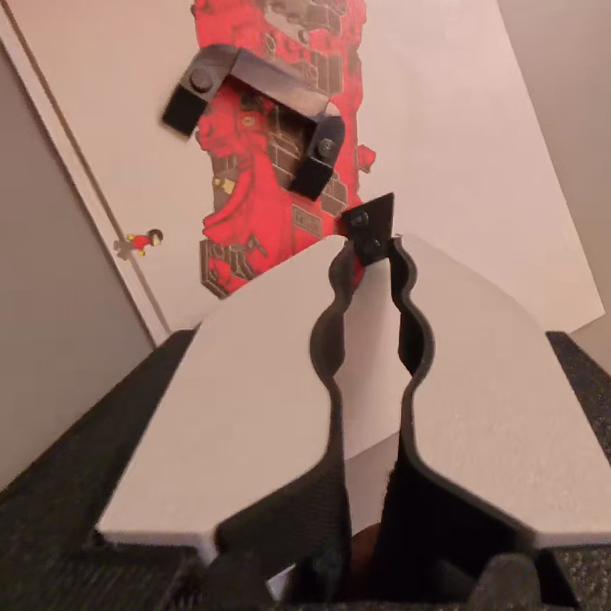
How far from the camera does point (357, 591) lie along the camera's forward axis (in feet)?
0.513

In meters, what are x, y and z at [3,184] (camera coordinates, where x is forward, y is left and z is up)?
(0.131, 0.066, 0.028)

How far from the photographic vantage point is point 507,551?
0.208 ft

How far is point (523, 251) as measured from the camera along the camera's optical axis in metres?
0.159

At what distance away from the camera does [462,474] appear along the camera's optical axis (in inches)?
2.73

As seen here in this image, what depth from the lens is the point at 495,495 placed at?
0.066 metres

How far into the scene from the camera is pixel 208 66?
0.434ft

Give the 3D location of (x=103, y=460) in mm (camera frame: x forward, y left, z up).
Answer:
(77, 25, -20)

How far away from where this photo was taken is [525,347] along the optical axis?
0.088 meters

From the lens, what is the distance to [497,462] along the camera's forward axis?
7.0cm

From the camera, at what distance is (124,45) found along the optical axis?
0.132 m
